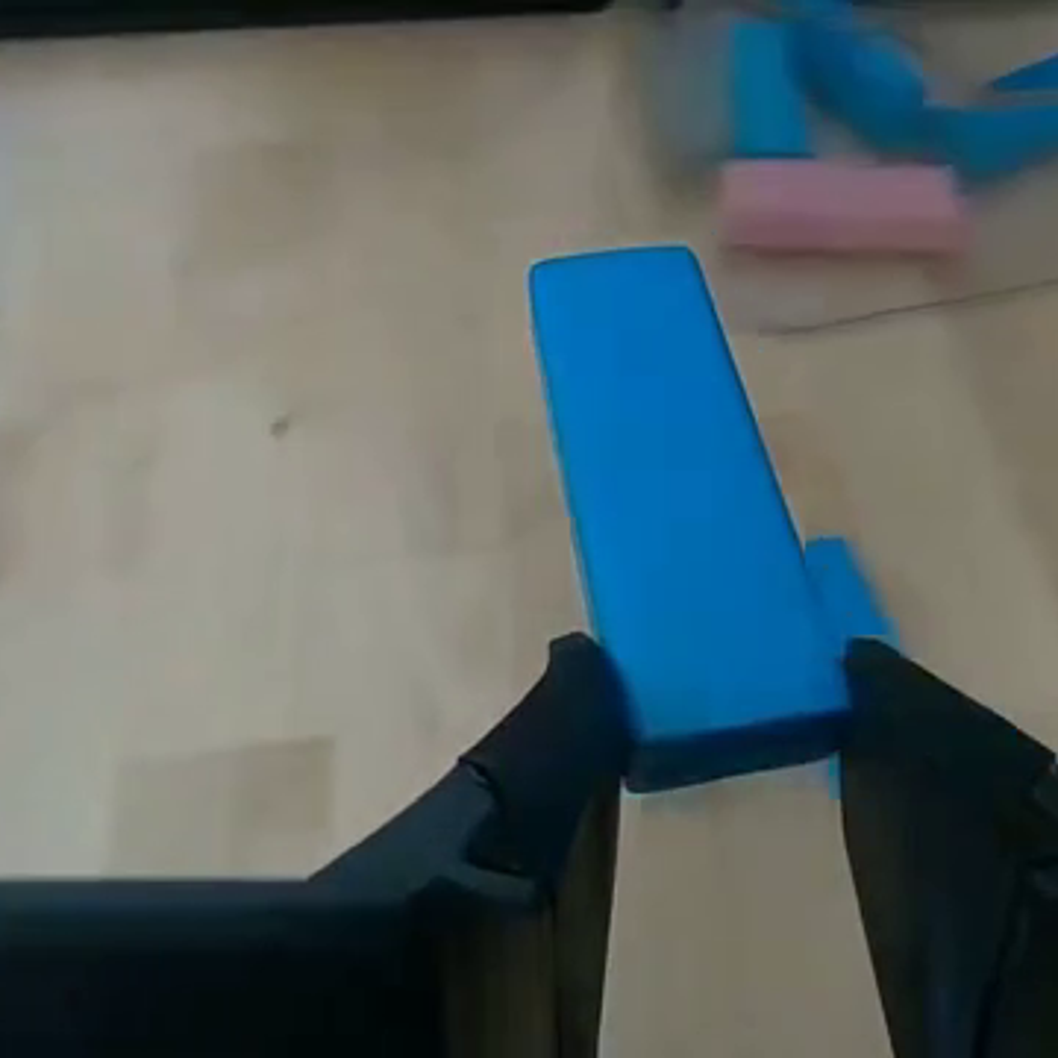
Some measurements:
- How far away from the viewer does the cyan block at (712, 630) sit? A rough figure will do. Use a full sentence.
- Along the camera's viewing axis, the cyan block at (712, 630) is 10 centimeters out.
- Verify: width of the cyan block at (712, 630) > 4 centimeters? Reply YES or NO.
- NO
